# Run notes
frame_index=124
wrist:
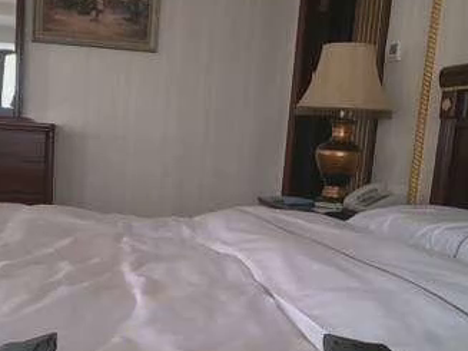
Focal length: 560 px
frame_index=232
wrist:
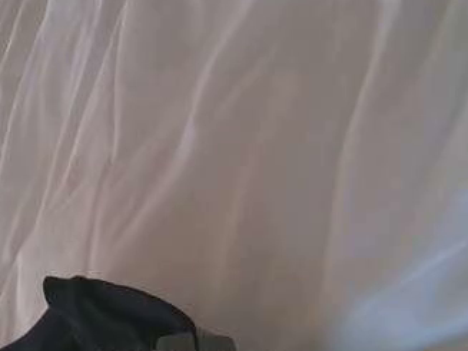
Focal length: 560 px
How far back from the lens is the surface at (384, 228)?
0.8 ft
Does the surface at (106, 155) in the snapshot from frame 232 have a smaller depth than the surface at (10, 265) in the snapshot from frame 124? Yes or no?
yes
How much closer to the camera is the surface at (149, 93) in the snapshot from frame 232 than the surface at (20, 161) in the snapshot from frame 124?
8.3 ft
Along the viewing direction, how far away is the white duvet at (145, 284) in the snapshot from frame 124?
3.0 ft
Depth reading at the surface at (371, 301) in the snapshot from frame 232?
0.7 ft
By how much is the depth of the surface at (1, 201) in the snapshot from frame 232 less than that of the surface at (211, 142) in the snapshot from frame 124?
10.5 ft
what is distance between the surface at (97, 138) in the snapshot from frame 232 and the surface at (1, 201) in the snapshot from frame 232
0.6 ft
